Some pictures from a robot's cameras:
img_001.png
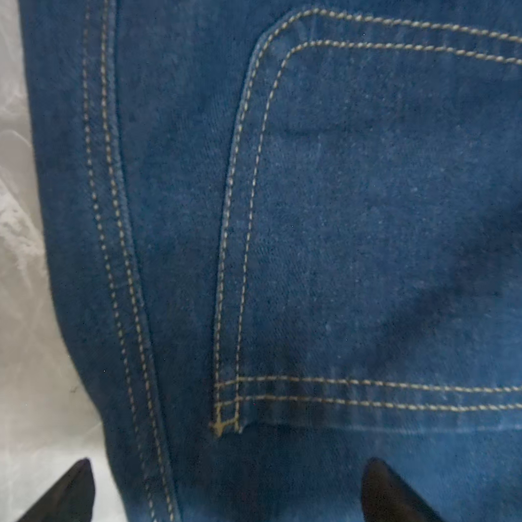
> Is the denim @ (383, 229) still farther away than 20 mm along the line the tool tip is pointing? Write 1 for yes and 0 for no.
1
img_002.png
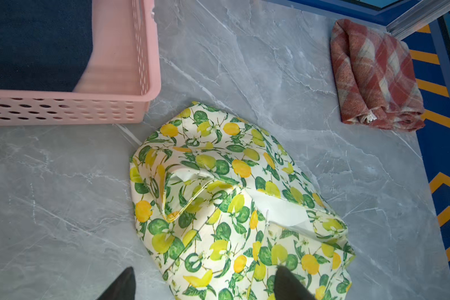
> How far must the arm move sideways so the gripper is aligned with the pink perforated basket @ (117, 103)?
Roughly 86 mm left.
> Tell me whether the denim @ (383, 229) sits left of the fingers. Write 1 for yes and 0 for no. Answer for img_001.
0
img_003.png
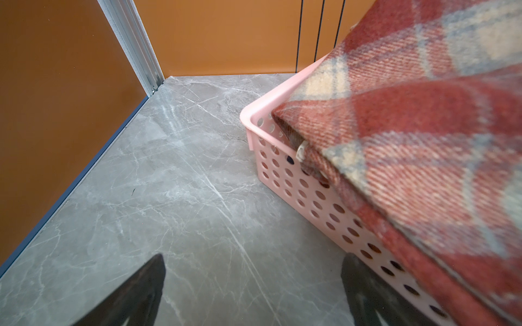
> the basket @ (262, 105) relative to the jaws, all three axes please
Shift 9 mm right, 54 mm up and 109 mm forward.
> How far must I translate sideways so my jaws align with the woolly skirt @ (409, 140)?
My estimate is 62 mm right.
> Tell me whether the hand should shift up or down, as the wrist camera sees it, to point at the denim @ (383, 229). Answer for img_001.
That's a move up.
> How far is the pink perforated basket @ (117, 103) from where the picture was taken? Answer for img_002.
That's 191 mm.
